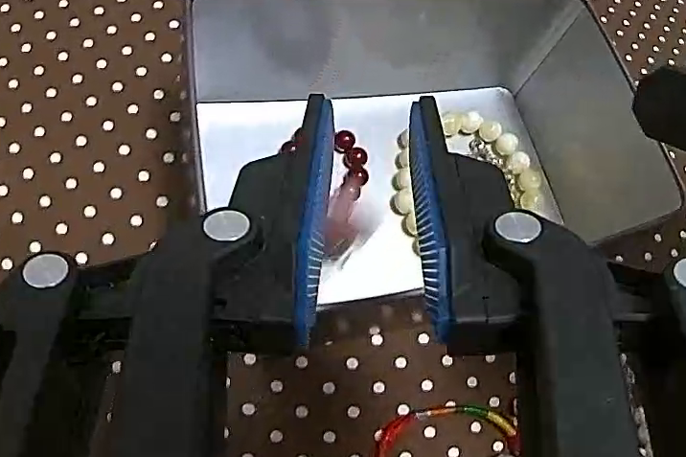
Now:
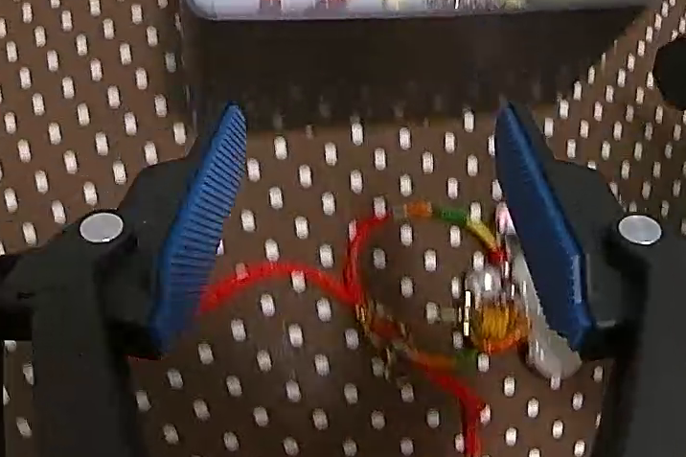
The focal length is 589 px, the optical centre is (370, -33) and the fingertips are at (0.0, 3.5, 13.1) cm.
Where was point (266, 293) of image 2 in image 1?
out of view
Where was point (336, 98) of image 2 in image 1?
[355, 312]
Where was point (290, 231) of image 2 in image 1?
[319, 442]
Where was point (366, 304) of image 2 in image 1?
out of view
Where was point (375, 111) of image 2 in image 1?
[394, 317]
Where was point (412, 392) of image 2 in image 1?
out of view
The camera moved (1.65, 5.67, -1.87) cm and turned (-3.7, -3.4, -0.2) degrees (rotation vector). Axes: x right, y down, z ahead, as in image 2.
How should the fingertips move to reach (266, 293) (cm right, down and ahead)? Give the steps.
In image 1: out of view, so can't triangulate
Depth by eye ≈ 15.1 cm
Right of the camera ≈ -3.0 cm
Down from the camera ≈ 9.5 cm
Offset = (right, down, depth) − fingertips = (-3.0, 9.5, 15.1) − (0.0, 3.5, 13.1) = (-3.0, 6.0, 2.0) cm
Between the fingers? no
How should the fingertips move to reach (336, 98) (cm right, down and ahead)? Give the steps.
In image 1: (355, 312)
Lens distortion: too large to triangulate
Depth by eye ≈ 17.5 cm
Right of the camera = (x − centre x) × depth / focal length = (336 − 370) × 17.5 / 589 = -1.0 cm
Down from the camera = (y − centre y) × depth / focal length = (98 − (-33)) × 17.5 / 589 = 3.9 cm
Offset = (right, down, depth) − fingertips = (-1.0, 3.9, 17.5) − (0.0, 3.5, 13.1) = (-1.0, 0.4, 4.4) cm
Between the fingers? no
